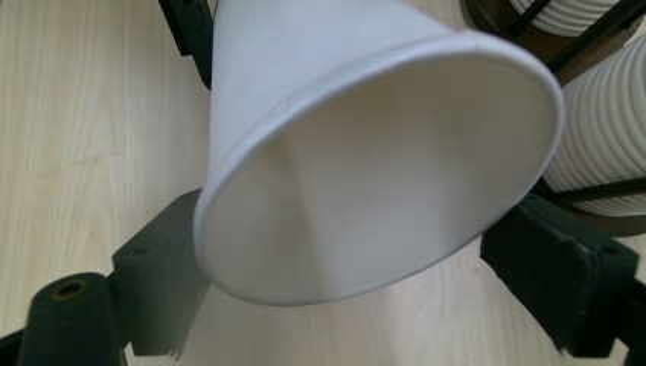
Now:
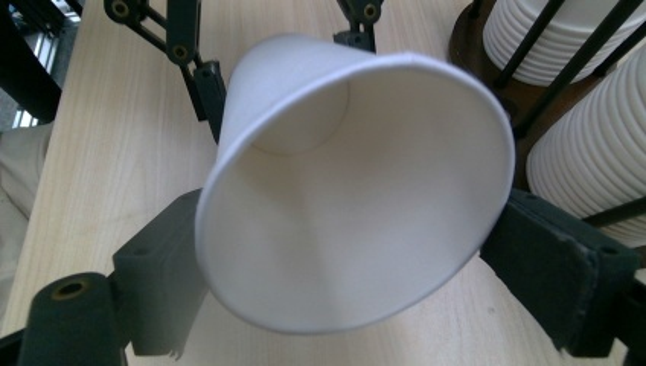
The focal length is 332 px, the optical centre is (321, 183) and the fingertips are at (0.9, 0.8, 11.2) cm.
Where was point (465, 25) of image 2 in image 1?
out of view
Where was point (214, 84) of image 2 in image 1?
[198, 14]
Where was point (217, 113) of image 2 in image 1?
[203, 50]
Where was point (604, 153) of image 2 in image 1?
[626, 120]
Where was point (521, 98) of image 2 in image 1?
[539, 49]
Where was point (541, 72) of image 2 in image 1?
[566, 20]
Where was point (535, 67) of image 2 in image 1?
[560, 14]
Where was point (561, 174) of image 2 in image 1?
[570, 139]
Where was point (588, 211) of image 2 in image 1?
[592, 181]
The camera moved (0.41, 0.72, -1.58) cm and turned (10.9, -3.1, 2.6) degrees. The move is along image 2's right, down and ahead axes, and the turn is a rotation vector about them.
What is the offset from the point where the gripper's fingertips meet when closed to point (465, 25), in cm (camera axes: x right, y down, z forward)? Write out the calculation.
In image 1: out of view, so can't triangulate
Estimated depth ≈ 24.1 cm
Right of the camera = (x − centre x) × depth / focal length = (465 − 321) × 24.1 / 332 = 10.5 cm
Down from the camera = (y − centre y) × depth / focal length = (25 − 183) × 24.1 / 332 = -11.5 cm
Offset = (right, down, depth) − fingertips = (10.5, -11.5, 24.1) − (0.9, 0.8, 11.2) = (9.6, -12.3, 12.9) cm
Is that point where the fingertips would close? no
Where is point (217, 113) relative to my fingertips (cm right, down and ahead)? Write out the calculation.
In image 1: (203, 50)
Lens distortion: small, but the parallax is too slight for a reliable depth
Estimated depth ≈ 13.4 cm
Right of the camera = (x − centre x) × depth / focal length = (217 − 321) × 13.4 / 332 = -4.2 cm
Down from the camera = (y − centre y) × depth / focal length = (113 − 183) × 13.4 / 332 = -2.8 cm
Offset = (right, down, depth) − fingertips = (-4.2, -2.8, 13.4) − (0.9, 0.8, 11.2) = (-5.1, -3.6, 2.2) cm
Is that point where the fingertips would close? no
